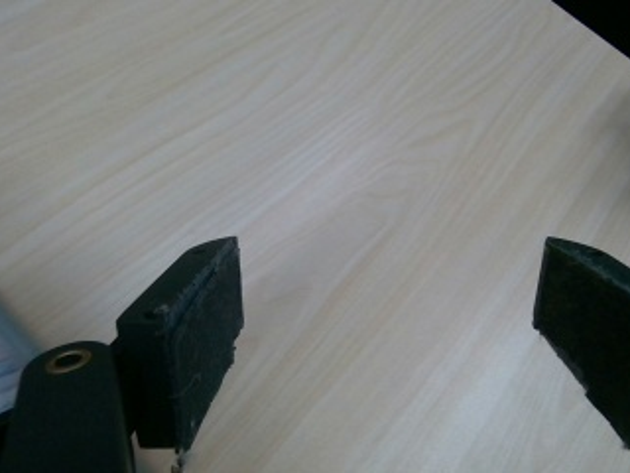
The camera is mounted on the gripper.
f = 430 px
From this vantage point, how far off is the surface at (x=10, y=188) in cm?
25.9 centimeters
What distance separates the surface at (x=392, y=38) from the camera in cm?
37.2 centimeters
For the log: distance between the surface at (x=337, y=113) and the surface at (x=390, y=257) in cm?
12.1 centimeters
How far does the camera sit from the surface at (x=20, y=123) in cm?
27.7 centimeters
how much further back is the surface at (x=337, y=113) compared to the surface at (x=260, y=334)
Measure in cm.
7.9 centimeters
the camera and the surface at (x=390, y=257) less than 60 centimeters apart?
Yes
